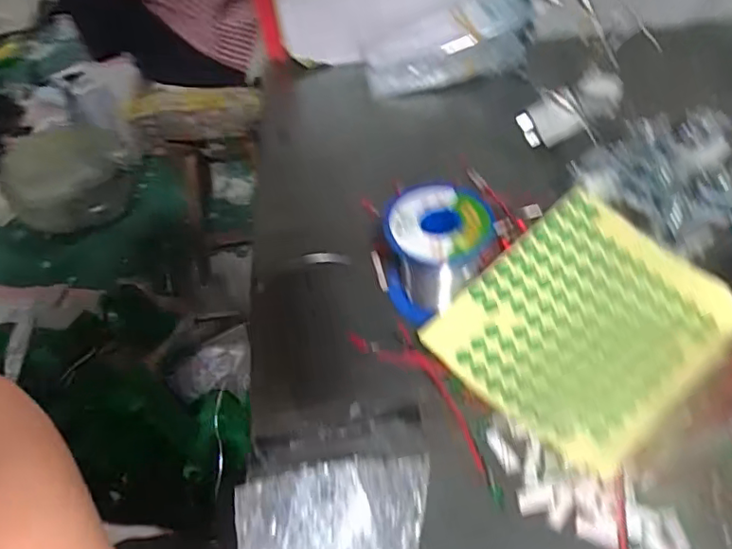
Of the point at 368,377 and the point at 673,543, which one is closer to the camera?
the point at 673,543

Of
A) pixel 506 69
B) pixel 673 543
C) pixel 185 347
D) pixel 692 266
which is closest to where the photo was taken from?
pixel 673 543

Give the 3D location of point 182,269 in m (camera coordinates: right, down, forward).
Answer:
(-0.512, -0.014, 1.594)

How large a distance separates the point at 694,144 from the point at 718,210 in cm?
5.8

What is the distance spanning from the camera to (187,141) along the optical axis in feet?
3.869

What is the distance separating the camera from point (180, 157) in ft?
4.219

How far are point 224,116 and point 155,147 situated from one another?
0.163 m

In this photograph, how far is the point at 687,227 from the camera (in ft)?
1.207

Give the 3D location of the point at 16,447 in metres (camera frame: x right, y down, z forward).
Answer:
(-0.171, 0.085, 0.284)

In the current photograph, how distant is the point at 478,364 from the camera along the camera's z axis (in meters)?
0.326

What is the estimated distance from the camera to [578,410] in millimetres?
286

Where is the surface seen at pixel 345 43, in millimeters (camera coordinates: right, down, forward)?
(-27, -312, 755)

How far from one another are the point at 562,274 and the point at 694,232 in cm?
10.2

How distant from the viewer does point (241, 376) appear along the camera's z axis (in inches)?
39.59

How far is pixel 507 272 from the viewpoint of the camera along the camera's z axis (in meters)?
0.353

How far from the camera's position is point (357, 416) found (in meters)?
0.316

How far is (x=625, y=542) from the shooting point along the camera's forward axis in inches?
10.21

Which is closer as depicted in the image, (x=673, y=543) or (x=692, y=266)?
(x=673, y=543)

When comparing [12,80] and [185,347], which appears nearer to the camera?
[185,347]

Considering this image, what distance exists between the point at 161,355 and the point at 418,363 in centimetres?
75.8

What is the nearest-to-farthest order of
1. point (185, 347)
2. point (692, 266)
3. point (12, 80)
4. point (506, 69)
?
point (692, 266)
point (506, 69)
point (185, 347)
point (12, 80)

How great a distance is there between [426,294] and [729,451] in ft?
0.598

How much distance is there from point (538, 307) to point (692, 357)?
90 mm
